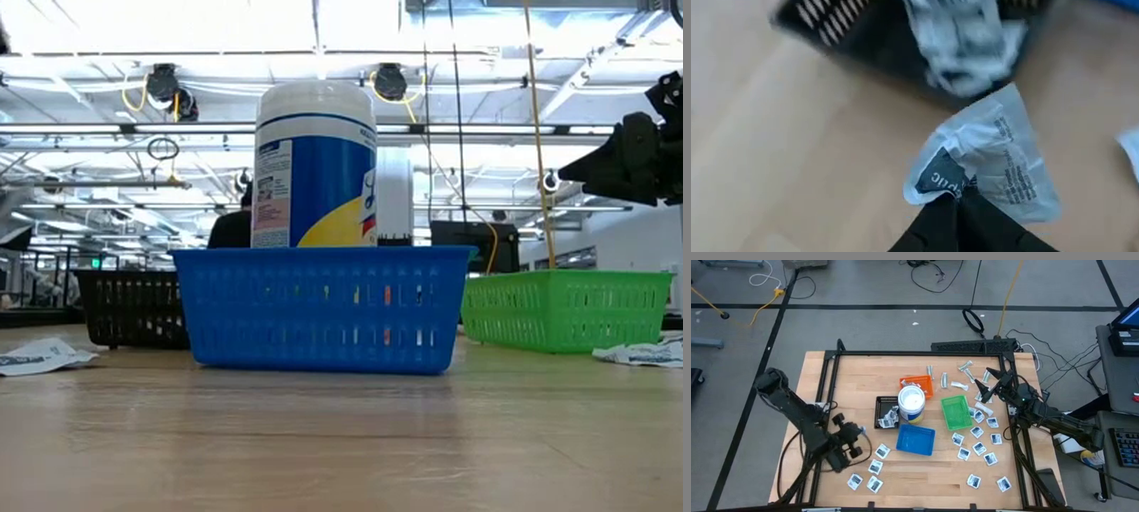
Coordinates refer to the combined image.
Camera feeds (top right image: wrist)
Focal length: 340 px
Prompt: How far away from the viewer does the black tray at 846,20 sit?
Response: About 25.7 cm.

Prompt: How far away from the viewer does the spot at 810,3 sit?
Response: About 22.9 cm.

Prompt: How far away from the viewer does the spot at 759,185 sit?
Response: About 23.2 cm.

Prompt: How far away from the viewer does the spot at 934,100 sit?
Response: About 22.5 cm.

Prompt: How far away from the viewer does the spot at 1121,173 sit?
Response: About 17.8 cm.

